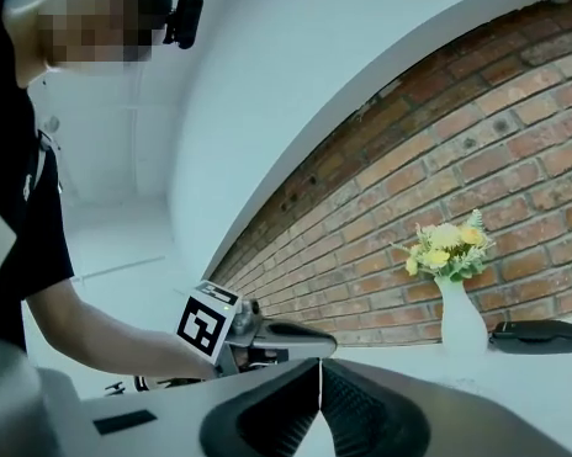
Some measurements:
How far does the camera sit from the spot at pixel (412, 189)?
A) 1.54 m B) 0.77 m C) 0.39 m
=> C
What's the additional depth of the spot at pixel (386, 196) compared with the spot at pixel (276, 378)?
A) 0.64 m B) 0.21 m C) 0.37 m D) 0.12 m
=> C
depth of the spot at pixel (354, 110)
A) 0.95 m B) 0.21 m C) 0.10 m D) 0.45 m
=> D
